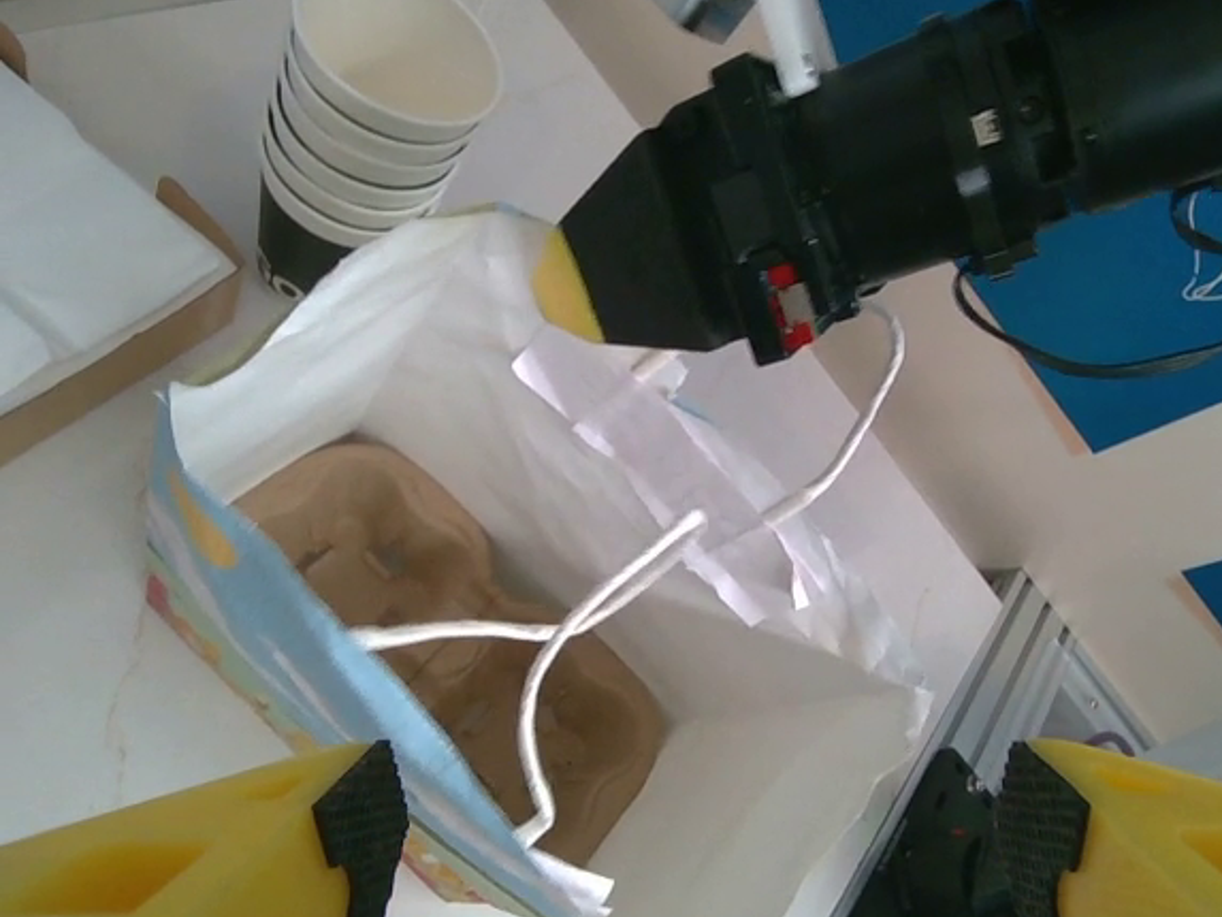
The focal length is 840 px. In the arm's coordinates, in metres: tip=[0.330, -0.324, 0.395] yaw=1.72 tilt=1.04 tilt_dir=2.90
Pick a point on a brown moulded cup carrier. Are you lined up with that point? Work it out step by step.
Brown moulded cup carrier: pixel (419, 578)
Where the gripper would land if lowered vertically: (252, 869)
Gap right in the picture ≈ 0.045 m
Gap up in the picture ≈ 0.133 m
Picture right, in the arm's axes = (cos(yaw), sin(yaw)) = (cos(1.72), sin(1.72)) = (-0.149, 0.989)
Picture up, in the arm's axes = (-sin(yaw), cos(yaw)) = (-0.989, -0.149)
Move = gap right · picture right + gap up · picture up = 0.045 · (-0.149, 0.989) + 0.133 · (-0.989, -0.149) = (-0.138, 0.025) m
Target = tip + move = (0.330, -0.324) + (-0.138, 0.025) = (0.192, -0.299) m
Distance to move = √((-0.138)² + 0.025²) = 0.140 m
Lined up (within 0.02 m)? 0.140 ≥ 0.02, so no
